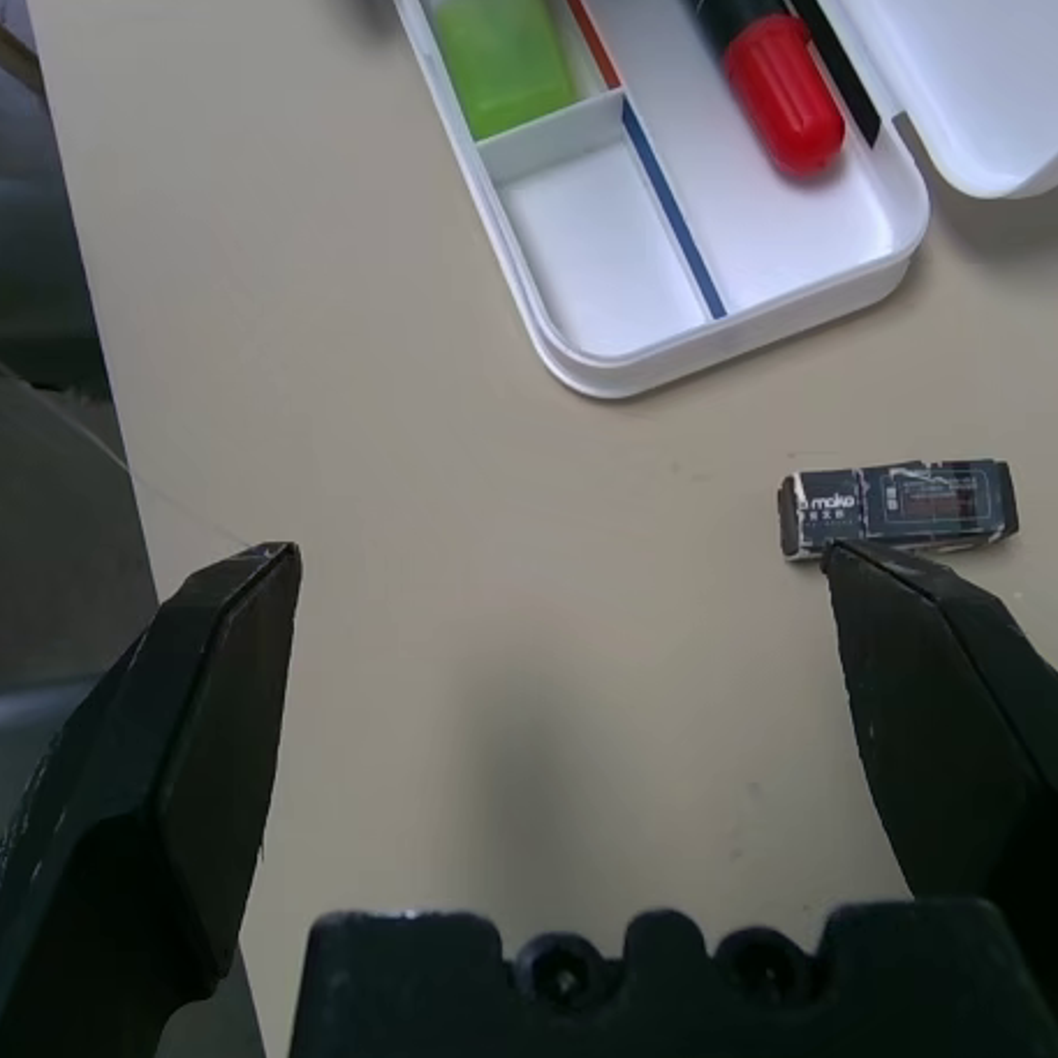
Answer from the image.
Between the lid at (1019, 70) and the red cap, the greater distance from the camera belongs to the red cap.
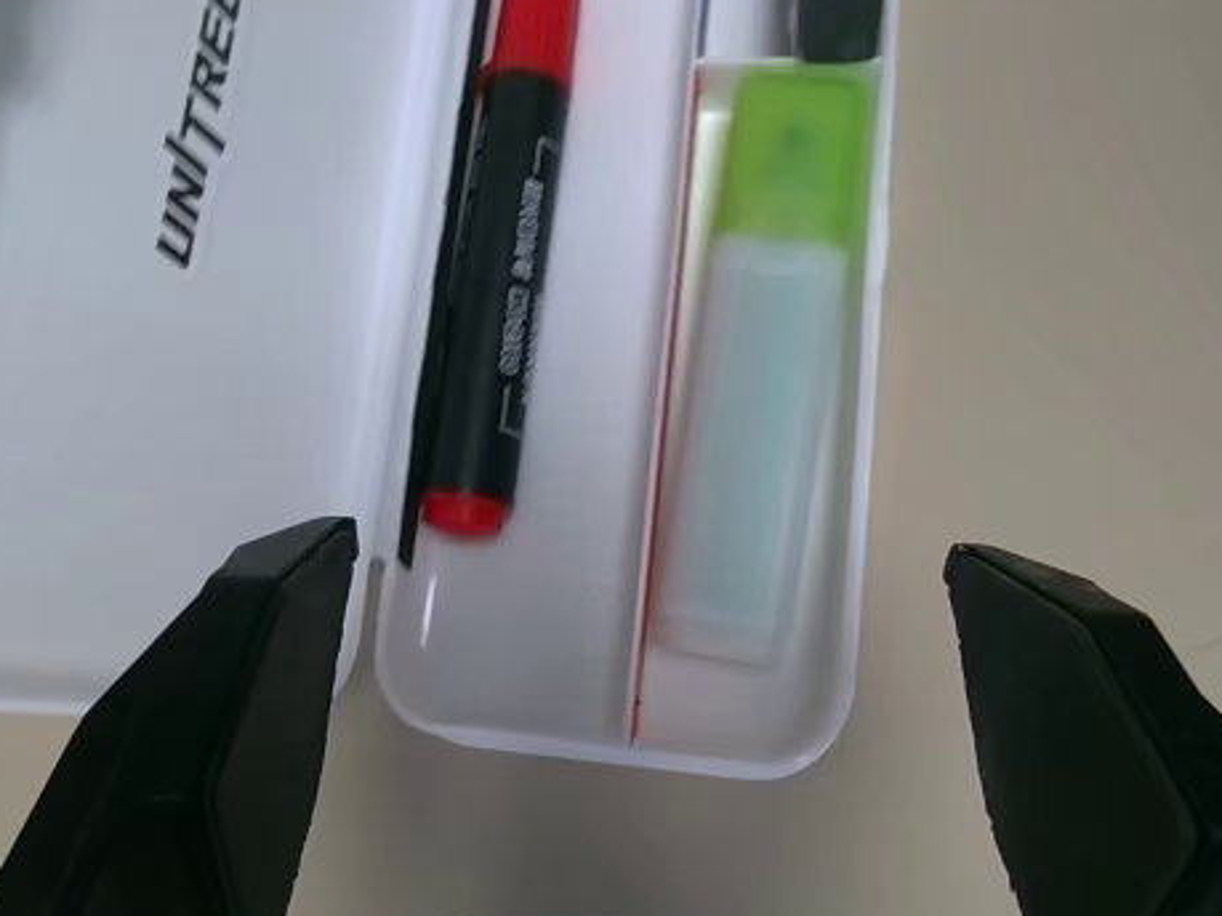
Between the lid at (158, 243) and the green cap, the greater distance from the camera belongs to the green cap.
